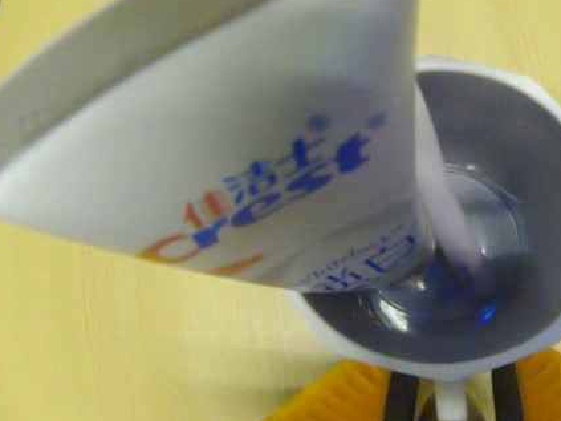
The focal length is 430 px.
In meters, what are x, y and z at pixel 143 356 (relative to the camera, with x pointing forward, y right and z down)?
(0.225, -0.086, 0.093)

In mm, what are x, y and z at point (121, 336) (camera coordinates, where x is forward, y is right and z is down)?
(232, -101, 83)

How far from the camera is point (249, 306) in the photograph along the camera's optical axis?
0.213 meters

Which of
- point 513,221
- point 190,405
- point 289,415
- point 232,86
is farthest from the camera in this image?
point 190,405

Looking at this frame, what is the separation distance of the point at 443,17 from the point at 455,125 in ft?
0.511

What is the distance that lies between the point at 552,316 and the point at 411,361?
34 mm

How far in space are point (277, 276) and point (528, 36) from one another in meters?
0.234

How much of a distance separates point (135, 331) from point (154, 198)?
215 mm

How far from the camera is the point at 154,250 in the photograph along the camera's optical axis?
0.170ft

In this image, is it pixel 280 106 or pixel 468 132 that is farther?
pixel 468 132

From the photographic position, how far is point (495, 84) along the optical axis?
8.8cm

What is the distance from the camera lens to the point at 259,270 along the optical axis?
0.208 ft

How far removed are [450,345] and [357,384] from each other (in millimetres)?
29

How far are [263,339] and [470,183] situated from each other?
0.441 feet

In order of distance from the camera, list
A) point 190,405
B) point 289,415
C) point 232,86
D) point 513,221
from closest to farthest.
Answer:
point 232,86 → point 289,415 → point 513,221 → point 190,405

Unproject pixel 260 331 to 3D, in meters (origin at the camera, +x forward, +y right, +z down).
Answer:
(0.208, -0.014, 0.067)

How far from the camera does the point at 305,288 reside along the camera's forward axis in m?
0.081

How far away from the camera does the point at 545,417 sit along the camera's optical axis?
75 millimetres

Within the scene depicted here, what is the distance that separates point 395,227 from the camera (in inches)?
2.82

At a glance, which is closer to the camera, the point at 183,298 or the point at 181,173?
the point at 181,173

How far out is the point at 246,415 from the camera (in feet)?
0.661

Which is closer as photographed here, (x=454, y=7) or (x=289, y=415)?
(x=289, y=415)

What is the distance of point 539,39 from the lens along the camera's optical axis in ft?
0.652
